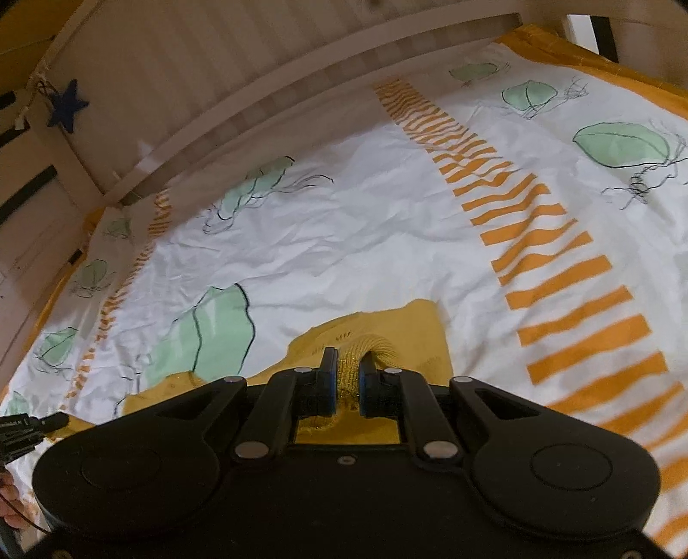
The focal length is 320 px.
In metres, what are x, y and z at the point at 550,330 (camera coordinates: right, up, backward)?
(0.141, -0.033, -0.190)

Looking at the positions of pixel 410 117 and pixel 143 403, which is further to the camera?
pixel 410 117

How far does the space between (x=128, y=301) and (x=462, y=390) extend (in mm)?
773

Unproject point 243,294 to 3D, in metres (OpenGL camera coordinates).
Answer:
(-0.129, -0.014, -0.380)

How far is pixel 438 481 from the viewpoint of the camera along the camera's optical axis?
4.8 cm

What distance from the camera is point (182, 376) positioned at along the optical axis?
1.156 ft

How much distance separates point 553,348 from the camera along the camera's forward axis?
0.594ft

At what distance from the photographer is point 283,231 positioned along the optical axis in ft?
1.549

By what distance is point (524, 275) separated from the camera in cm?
23.0

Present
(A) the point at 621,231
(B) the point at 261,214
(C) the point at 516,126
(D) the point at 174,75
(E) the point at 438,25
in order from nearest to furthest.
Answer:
1. (A) the point at 621,231
2. (C) the point at 516,126
3. (B) the point at 261,214
4. (E) the point at 438,25
5. (D) the point at 174,75

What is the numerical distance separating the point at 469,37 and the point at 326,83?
0.480 m

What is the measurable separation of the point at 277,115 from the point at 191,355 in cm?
80.8

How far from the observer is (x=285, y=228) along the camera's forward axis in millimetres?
475

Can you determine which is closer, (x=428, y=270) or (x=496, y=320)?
(x=496, y=320)

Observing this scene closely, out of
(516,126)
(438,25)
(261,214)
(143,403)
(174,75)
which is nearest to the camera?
(143,403)

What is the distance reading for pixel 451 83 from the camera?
63.3cm

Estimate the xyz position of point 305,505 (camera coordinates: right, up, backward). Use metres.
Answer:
(-0.007, -0.037, -0.043)

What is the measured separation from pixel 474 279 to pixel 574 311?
0.297 feet

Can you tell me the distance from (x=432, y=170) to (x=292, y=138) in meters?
0.560

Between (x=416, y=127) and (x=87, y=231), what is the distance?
1.284 meters

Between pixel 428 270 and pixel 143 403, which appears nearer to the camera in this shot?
pixel 428 270

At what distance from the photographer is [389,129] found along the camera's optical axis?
595 mm

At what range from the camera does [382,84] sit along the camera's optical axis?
2.550 ft
